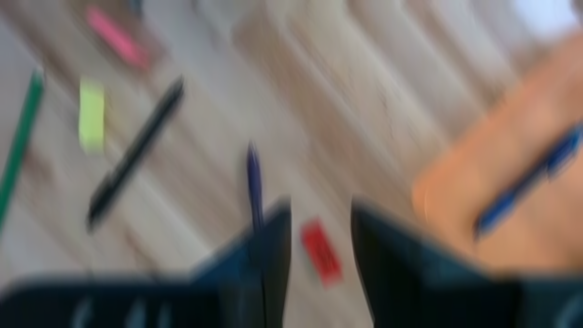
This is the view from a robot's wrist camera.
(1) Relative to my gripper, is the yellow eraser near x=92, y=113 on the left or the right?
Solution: left
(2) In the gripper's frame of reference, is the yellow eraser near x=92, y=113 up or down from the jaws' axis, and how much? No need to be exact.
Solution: up: 0.01 meters
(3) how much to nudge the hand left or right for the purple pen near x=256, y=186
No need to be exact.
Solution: left: 0.05 meters
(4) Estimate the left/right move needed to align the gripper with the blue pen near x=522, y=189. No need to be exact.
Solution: right: 0.19 meters
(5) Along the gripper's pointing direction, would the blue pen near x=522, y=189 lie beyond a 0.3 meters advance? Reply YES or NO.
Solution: NO
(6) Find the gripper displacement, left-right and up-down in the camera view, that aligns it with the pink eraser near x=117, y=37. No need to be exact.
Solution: left: 0.15 meters; up: 0.07 meters
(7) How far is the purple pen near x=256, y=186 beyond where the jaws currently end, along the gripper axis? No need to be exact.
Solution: 0.13 meters
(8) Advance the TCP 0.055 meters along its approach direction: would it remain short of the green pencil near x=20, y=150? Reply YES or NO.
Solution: YES
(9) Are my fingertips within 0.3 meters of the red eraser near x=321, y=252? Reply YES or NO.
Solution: YES
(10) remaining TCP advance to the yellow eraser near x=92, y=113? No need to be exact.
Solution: 0.14 meters
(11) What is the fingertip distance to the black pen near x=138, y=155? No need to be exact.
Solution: 0.20 meters
